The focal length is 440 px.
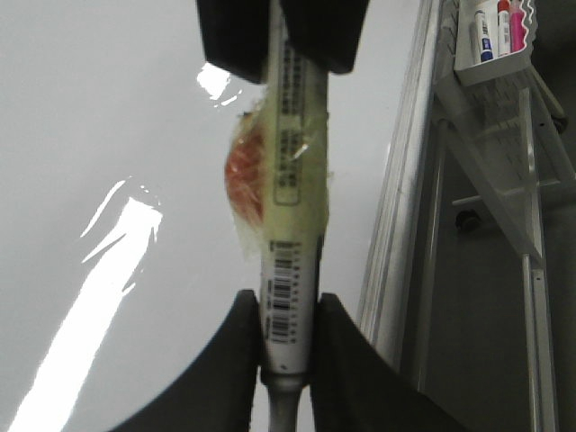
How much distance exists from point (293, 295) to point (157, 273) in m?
0.15

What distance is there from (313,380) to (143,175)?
185mm

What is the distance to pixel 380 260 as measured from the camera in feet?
0.78

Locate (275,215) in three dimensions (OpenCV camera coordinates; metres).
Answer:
(-0.003, 0.004, 0.098)

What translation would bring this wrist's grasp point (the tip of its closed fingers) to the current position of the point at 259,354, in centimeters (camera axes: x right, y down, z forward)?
(-0.6, 0.0, -2.1)

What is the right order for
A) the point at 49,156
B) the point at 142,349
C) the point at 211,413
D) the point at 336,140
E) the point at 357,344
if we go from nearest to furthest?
the point at 211,413, the point at 357,344, the point at 142,349, the point at 49,156, the point at 336,140

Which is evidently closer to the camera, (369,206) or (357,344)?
(357,344)

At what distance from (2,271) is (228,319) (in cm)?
18.1

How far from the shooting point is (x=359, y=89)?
0.34 metres

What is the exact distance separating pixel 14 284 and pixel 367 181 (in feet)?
0.66

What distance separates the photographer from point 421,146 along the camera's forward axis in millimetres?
281

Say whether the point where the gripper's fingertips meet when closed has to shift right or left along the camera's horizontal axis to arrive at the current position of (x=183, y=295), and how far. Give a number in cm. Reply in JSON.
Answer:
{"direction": "left", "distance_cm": 5.2}

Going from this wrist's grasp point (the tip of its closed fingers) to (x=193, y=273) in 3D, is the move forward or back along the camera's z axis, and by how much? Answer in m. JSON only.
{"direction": "forward", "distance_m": 0.113}

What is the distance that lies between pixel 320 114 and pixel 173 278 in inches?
6.23

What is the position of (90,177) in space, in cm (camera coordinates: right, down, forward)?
(-11.1, -1.1, 25.1)

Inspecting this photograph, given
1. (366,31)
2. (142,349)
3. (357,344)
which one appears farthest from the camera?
(366,31)

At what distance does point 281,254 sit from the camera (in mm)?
98

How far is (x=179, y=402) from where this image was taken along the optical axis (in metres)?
0.07

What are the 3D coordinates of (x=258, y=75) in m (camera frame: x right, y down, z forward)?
(-0.007, -0.028, 0.102)

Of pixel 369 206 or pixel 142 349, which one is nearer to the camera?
pixel 142 349

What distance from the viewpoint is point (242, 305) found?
0.10 metres

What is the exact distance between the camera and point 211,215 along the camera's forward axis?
24.7 centimetres

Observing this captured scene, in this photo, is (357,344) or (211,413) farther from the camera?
(357,344)

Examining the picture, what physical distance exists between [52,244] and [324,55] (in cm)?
19.5

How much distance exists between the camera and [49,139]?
0.859ft

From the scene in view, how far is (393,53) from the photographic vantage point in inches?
14.23

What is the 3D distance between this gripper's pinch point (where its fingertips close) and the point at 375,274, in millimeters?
126
